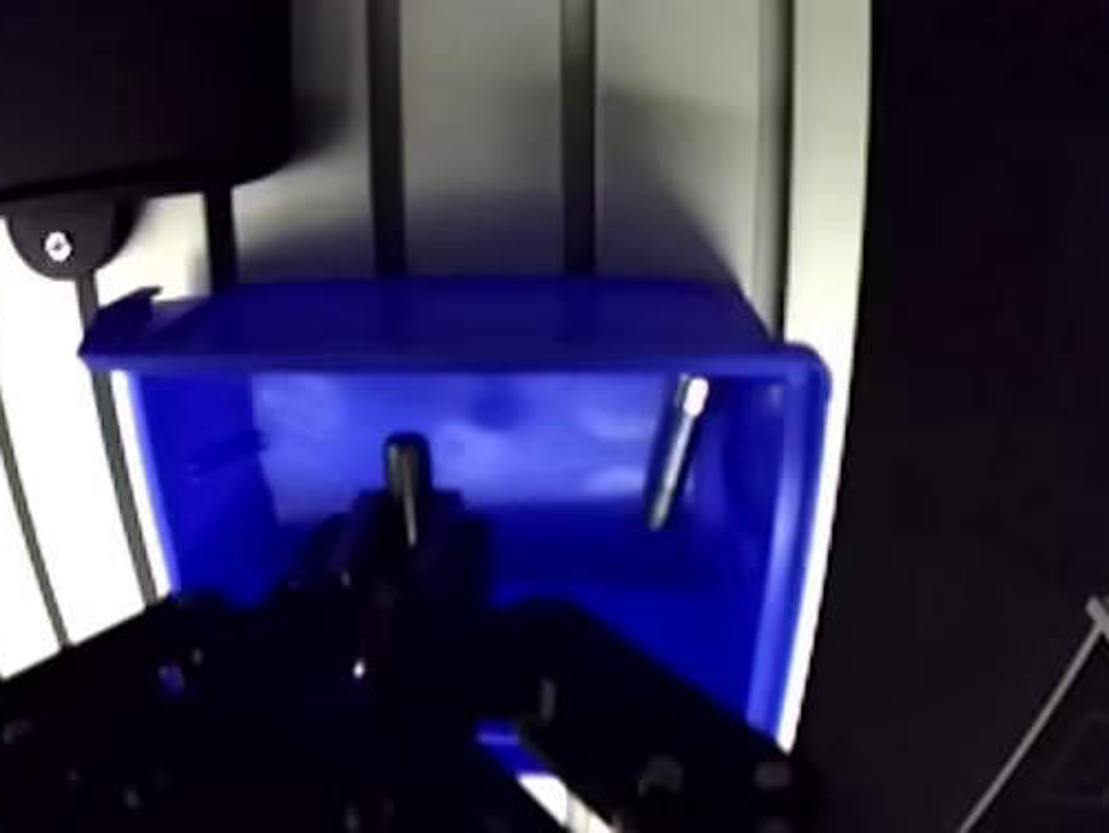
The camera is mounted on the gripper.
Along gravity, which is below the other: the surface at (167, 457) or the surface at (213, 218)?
The one that's lower is the surface at (213, 218).

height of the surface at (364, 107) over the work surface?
The surface at (364, 107) is 0.000 m above the work surface.

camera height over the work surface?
The camera is 0.218 m above the work surface.

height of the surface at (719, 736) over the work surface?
Measured up from the work surface, the surface at (719, 736) is at 0.139 m.

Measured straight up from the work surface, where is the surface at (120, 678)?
Relative to the work surface, the height of the surface at (120, 678) is 0.134 m.

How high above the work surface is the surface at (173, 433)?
The surface at (173, 433) is 0.031 m above the work surface.

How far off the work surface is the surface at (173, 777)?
Measured up from the work surface, the surface at (173, 777) is at 0.159 m.

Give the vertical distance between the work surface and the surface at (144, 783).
Relative to the work surface, the height of the surface at (144, 783) is 0.161 m.

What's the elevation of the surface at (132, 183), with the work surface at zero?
Relative to the work surface, the height of the surface at (132, 183) is 0.016 m.

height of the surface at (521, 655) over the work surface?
Relative to the work surface, the height of the surface at (521, 655) is 0.117 m.

